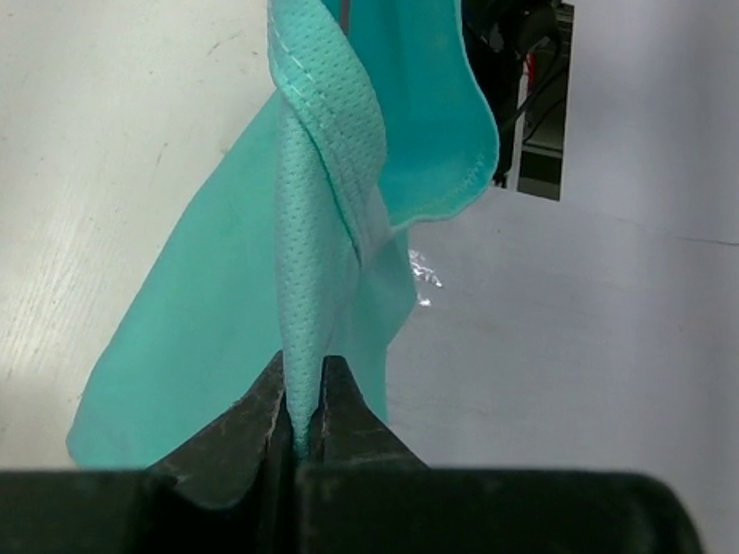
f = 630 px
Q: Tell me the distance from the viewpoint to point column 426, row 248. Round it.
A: Roughly 50 cm.
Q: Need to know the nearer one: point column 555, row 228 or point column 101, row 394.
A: Should be point column 101, row 394.
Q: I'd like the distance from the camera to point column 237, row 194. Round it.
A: 48 cm from the camera.
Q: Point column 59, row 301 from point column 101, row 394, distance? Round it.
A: approx 8 cm
